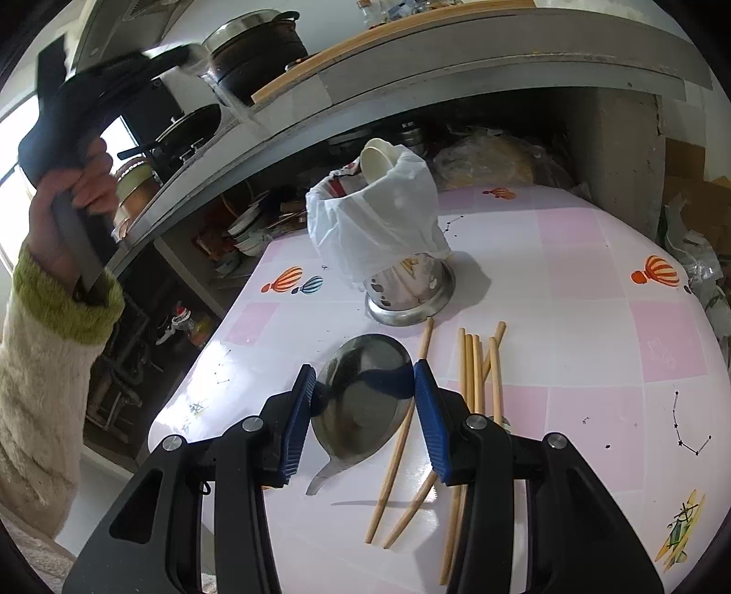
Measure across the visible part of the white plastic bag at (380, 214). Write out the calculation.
True size ≈ 12.5 cm
Opposite edges: (310, 238), (437, 196)
Apparent size = √((437 - 310)² + (238 - 196)²) = 134 px
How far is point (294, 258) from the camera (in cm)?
54.3
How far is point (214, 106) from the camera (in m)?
0.699
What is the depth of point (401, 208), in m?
0.231
